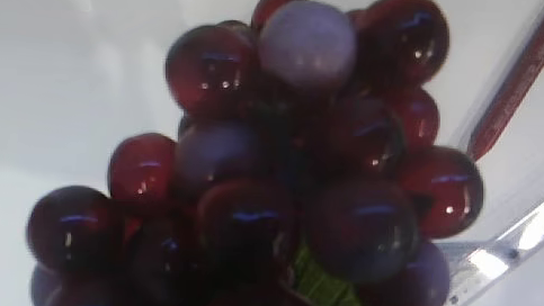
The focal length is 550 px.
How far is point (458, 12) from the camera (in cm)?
33.6
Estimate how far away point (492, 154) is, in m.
0.359
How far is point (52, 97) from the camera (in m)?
0.286
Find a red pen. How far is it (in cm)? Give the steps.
Position in the image: (532, 63)
Edges: (515, 61), (538, 75)
Size in the image = sqrt((538 - 515)^2 + (75 - 61)^2) = 27 px
Physical size: about 1.6 cm
Depth = focal length * physical size / size in the image = 550 * 1.6 / 27 = 32.6 cm
